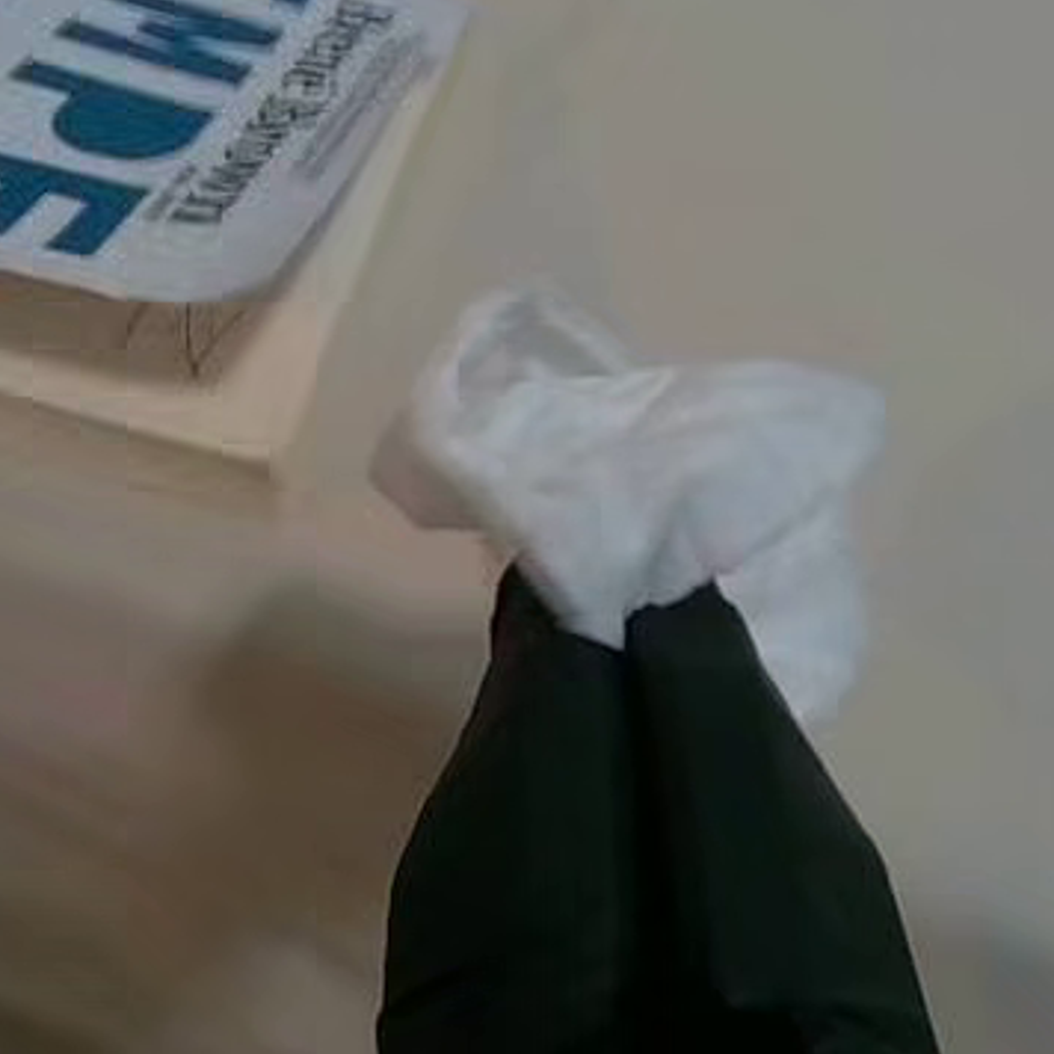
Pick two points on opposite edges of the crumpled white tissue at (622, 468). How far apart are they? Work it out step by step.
True size ≈ 4.2 cm
Edge pixels: (419, 386), (855, 563)
Size in the image = √((855 − 419)² + (563 − 386)²) = 471 px
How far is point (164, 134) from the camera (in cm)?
22.2
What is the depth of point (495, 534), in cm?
8.8
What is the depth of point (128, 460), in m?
0.207
